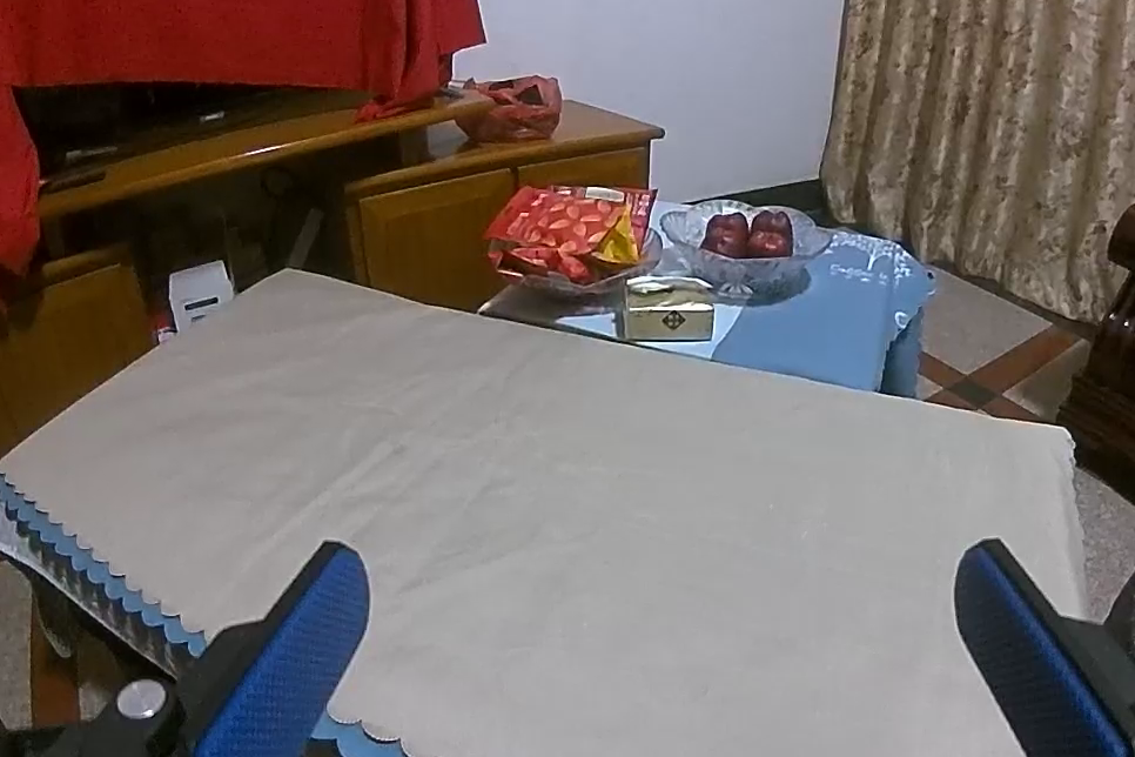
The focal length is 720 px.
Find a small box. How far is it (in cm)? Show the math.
Location: (667, 312)
Edges: (616, 309), (714, 309)
Apparent span = 714 − 616 = 98 px
Actual span ≈ 13.1 cm
Depth = focal length × actual span / apparent span = 720 × 13.1 / 98 = 96.2 cm
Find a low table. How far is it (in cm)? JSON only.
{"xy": [539, 522], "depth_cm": 66.7}
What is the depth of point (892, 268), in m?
1.244
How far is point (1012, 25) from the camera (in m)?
2.102
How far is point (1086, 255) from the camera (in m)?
2.169
